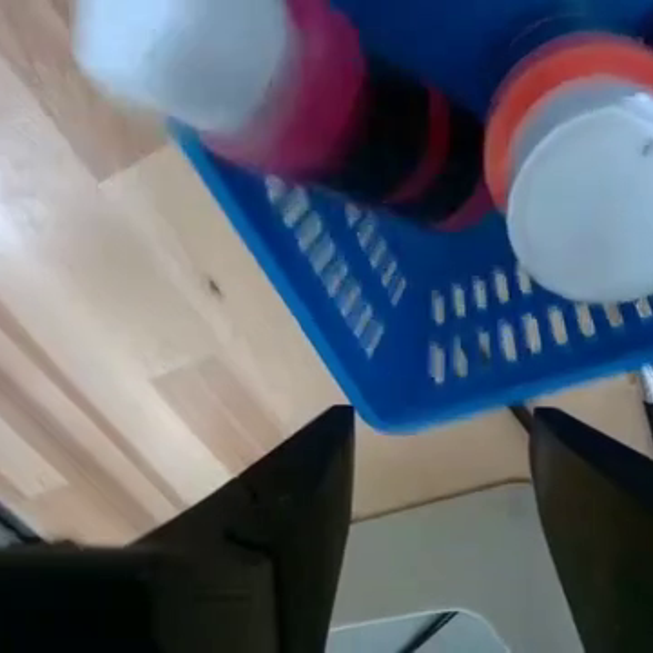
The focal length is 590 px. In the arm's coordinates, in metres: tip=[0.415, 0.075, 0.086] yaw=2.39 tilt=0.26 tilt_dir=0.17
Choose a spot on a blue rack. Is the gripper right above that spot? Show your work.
Blue rack: at (447, 341)
Spot straight below the gripper: (470, 234)
Gap right in the image ≈ -0.004 m
Gap up in the image ≈ -0.023 m
Image right, in the arm's axes = (cos(yaw), sin(yaw)) = (cos(2.39), sin(2.39)) = (-0.731, 0.683)
Image up, in the arm's axes = (-sin(yaw), cos(yaw)) = (-0.683, -0.731)
Move = gap right × image right + gap up × image up = -0.004 × (-0.731, 0.683) + (-0.023) × (-0.683, -0.731) = (0.019, 0.014) m
Goal = tip + move = (0.415, 0.075) + (0.019, 0.014) = (0.434, 0.089) m
Distance to move = √(0.019² + 0.014²) = 0.024 m
Lined up (within 0.02 m)? 0.024 ≥ 0.02, so no
